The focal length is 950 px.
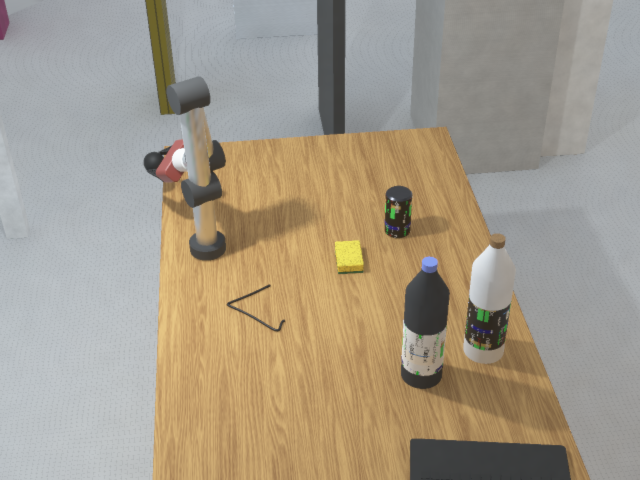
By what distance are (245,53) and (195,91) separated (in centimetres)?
260.5

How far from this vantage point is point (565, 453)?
1.85 metres

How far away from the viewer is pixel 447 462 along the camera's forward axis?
1.84 m

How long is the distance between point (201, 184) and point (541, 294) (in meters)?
1.47

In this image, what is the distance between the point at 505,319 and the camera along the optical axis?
1994 millimetres

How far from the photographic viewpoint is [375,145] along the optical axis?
274.7 centimetres

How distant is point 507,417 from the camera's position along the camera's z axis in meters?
1.94

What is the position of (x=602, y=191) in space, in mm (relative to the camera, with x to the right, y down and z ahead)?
(1094, -188, 3687)

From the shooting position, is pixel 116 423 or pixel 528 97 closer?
pixel 116 423

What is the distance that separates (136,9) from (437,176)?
293.8 cm

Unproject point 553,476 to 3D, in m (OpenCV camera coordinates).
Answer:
(0.443, 0.449, 1.806)

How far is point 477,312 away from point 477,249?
0.41m

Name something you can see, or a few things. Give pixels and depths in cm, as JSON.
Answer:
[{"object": "sponge", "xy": [349, 257], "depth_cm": 230.5}]

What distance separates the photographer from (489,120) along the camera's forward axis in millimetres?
3641

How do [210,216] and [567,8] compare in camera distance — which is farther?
[567,8]

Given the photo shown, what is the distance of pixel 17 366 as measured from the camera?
2.99m

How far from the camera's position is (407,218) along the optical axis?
2.37 meters

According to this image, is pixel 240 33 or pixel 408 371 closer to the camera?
pixel 408 371
